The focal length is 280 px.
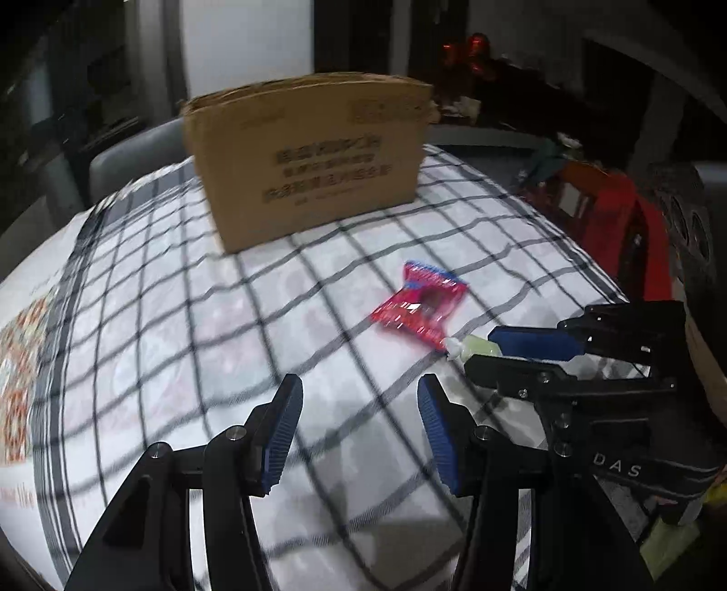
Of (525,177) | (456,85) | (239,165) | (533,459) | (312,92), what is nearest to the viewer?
(533,459)

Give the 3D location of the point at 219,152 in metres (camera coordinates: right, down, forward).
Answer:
(-0.111, -0.124, 0.176)

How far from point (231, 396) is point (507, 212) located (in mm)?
384

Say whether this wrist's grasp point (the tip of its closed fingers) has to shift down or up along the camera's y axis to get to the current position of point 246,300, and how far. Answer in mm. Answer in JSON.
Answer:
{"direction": "up", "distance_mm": 42}

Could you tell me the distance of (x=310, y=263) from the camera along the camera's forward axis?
0.253 m

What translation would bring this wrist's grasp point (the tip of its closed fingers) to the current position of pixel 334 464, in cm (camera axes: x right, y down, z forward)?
(-1.5, 5.7, 1.6)

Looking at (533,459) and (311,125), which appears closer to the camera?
(533,459)

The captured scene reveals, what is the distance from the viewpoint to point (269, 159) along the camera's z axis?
20.3cm

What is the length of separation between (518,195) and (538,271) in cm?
34.9

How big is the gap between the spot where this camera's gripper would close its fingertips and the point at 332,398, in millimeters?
52

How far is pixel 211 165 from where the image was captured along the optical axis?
0.591 ft

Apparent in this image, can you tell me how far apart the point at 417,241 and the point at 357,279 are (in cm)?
8.3

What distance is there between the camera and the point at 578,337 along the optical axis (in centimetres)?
11.5

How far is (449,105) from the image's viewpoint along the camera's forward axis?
6.622ft

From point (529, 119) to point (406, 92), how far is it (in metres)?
3.527

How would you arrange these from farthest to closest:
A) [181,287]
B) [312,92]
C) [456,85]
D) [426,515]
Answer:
[456,85] > [181,287] > [312,92] > [426,515]

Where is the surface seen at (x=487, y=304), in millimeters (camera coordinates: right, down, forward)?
(111, -4, 226)

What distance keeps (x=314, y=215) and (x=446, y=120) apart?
2347mm

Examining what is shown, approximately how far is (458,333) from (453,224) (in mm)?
152

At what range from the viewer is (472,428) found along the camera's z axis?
82 millimetres

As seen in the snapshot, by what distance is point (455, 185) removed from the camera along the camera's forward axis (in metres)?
0.368

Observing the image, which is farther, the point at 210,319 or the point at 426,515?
the point at 210,319

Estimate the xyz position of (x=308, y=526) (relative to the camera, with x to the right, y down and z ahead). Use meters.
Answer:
(-0.029, 0.123, 0.121)

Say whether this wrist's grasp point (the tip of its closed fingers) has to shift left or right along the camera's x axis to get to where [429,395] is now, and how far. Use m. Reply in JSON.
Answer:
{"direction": "right", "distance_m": 0.027}

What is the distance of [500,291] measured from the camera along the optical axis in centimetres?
23.6

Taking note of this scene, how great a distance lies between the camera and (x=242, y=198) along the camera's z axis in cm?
21.8

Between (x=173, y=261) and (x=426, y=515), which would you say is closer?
(x=426, y=515)
